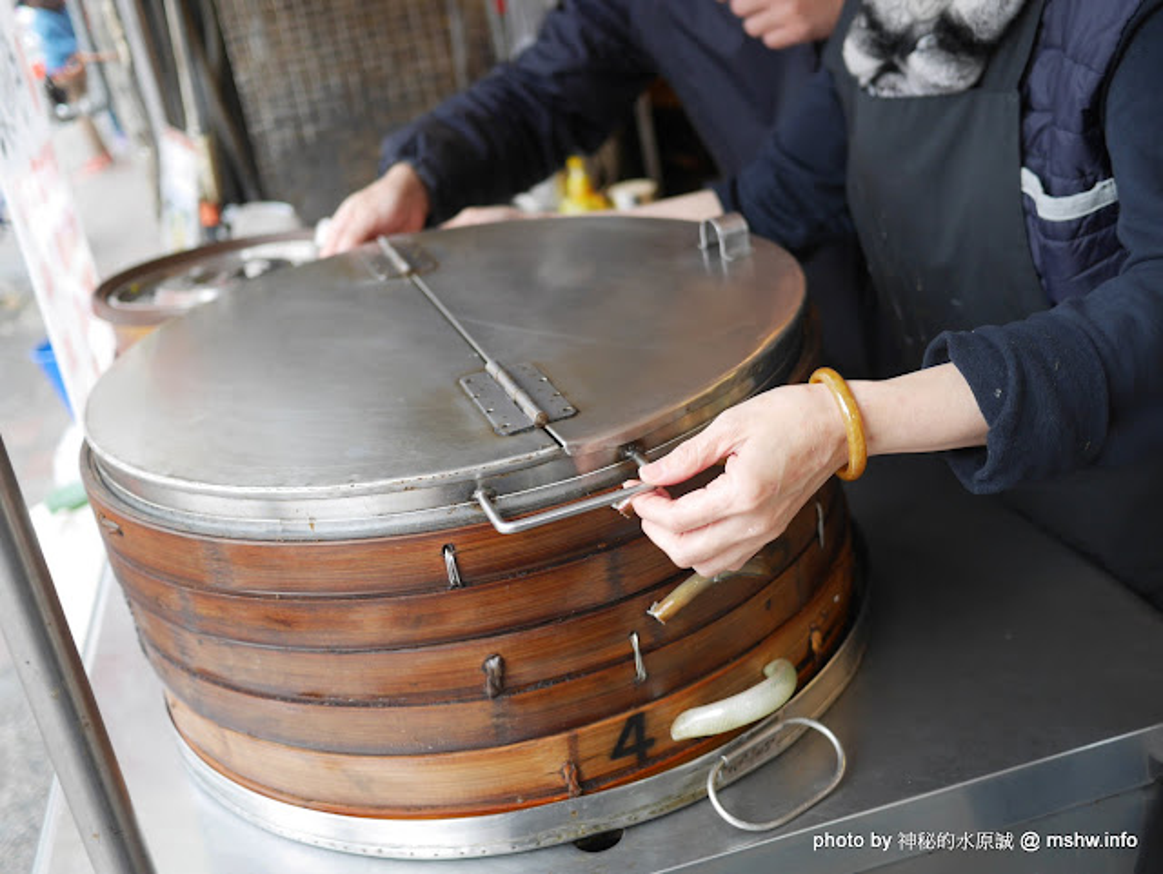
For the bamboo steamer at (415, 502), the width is 0.48 metres.
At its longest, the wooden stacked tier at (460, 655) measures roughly 0.45 metres.
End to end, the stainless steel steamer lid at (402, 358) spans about 0.51 metres.
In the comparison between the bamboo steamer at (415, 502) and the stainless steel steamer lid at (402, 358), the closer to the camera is the bamboo steamer.
